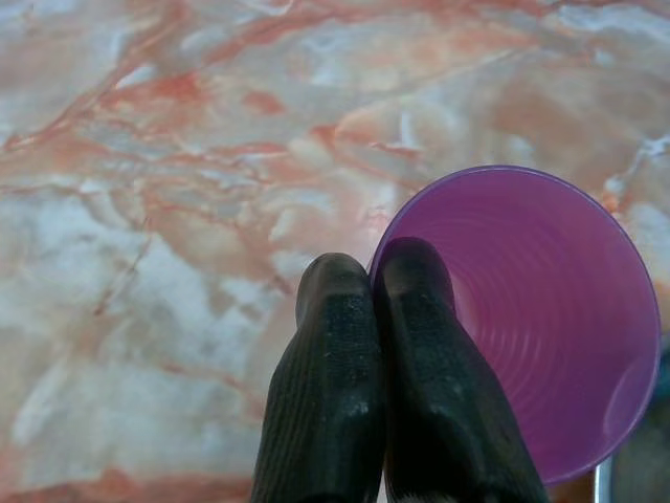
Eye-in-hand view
A string stretched from pixel x=59, y=272 to pixel x=108, y=294 would measure 3 centimeters.
From where the picture was taken, pixel x=263, y=158 is about 25 centimeters away.
Pixel x=108, y=294 is at a depth of 20 centimeters.
Pixel x=601, y=100 and pixel x=263, y=158 are 25 centimeters apart.
The distance from the camera to pixel x=601, y=100 is 31 centimeters.
Of the two, pixel x=59, y=272 and pixel x=519, y=220, the farther is pixel x=59, y=272.
In camera coordinates, pixel x=90, y=480 has a depth of 16 centimeters.
Pixel x=519, y=220 and pixel x=392, y=67 are 22 centimeters apart.
